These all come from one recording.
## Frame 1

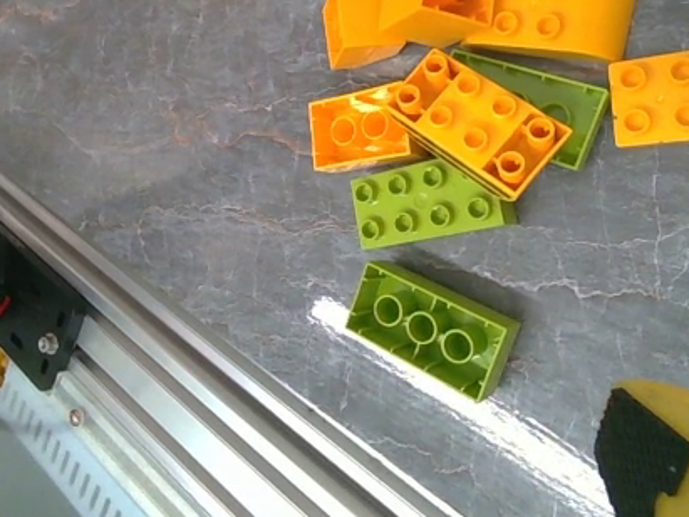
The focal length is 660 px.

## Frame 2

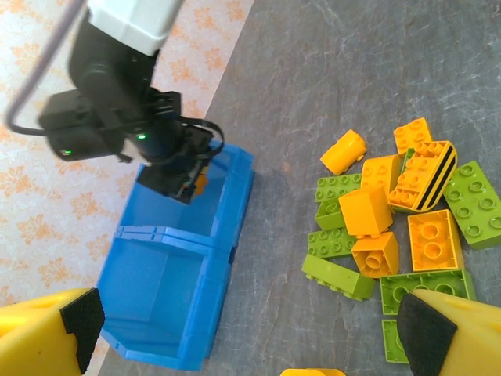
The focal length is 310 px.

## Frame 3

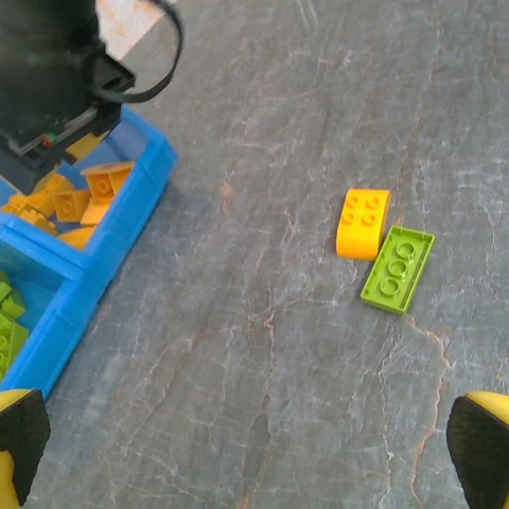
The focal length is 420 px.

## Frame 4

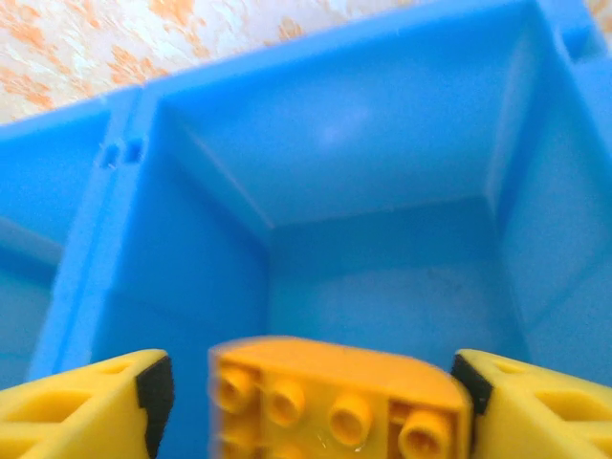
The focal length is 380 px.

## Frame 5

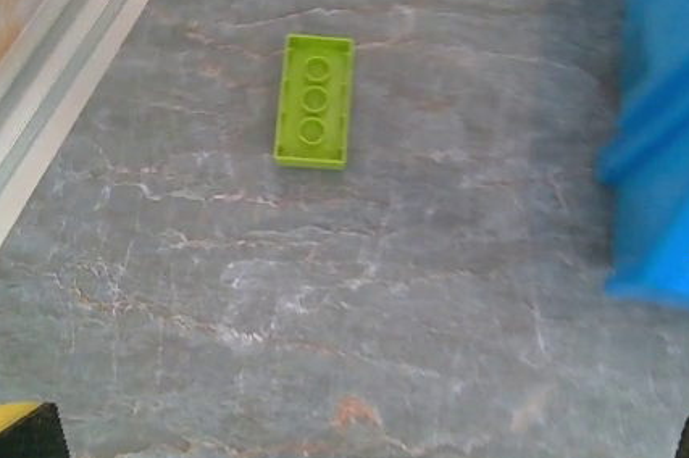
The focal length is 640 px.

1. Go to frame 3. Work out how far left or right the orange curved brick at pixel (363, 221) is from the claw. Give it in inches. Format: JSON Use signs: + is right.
{"right_in": 3.5}
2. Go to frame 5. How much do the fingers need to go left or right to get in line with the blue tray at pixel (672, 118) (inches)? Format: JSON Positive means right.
{"right_in": 4.2}
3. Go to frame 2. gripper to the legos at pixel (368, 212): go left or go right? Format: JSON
{"value": "right"}
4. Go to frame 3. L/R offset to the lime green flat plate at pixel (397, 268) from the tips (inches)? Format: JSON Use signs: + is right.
{"right_in": 4.3}
